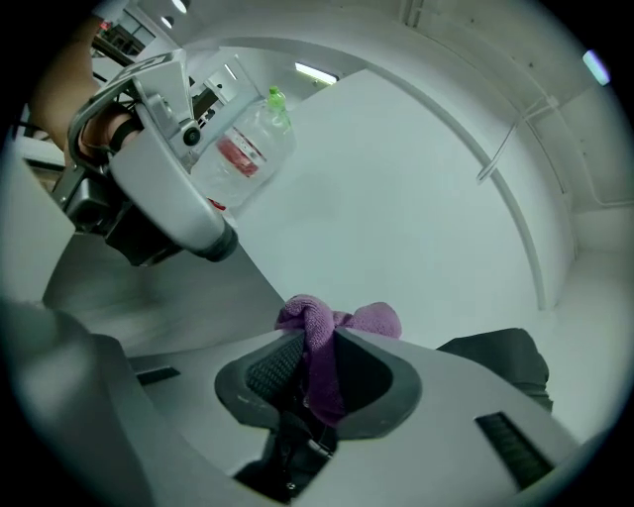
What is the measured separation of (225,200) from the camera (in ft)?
1.762

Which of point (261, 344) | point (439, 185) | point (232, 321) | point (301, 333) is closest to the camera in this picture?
point (261, 344)

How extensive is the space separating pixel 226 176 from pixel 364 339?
2.098ft

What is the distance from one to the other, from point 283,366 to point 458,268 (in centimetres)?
86.5

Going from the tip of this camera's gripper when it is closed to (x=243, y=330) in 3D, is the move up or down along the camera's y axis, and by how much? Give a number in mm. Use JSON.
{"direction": "down", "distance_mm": 187}

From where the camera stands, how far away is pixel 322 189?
0.667 meters

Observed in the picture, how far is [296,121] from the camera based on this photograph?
2.201ft

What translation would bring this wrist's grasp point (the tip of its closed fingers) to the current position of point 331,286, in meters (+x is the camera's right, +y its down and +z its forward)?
(0.059, 0.096, 0.576)

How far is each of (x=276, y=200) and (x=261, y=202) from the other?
9.1 cm

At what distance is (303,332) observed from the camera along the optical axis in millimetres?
96

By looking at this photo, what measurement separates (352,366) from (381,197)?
2.273 ft

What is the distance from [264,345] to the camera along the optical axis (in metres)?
0.073

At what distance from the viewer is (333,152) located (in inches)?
25.58

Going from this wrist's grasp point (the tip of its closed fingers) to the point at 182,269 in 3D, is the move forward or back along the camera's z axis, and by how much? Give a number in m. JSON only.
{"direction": "forward", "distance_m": 0.255}

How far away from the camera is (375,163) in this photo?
0.622 metres

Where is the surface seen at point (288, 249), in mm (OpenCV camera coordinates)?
(-151, -27, 706)

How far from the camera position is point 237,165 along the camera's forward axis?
0.454m

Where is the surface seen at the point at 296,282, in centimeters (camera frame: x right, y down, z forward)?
(-11.3, 13.6, 70.8)

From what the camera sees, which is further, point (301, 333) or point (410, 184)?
point (410, 184)

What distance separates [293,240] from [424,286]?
663 mm

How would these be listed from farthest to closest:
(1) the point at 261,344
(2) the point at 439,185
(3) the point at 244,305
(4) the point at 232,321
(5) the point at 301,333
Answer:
1. (2) the point at 439,185
2. (3) the point at 244,305
3. (4) the point at 232,321
4. (5) the point at 301,333
5. (1) the point at 261,344

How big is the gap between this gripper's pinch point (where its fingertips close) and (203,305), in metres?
0.423

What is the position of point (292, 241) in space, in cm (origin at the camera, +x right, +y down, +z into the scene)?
(-13.1, -6.5, 70.1)

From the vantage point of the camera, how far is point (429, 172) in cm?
58.0

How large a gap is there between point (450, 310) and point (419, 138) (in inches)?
35.79

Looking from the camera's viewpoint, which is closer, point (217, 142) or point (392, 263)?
point (217, 142)

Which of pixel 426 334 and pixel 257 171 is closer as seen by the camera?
pixel 257 171
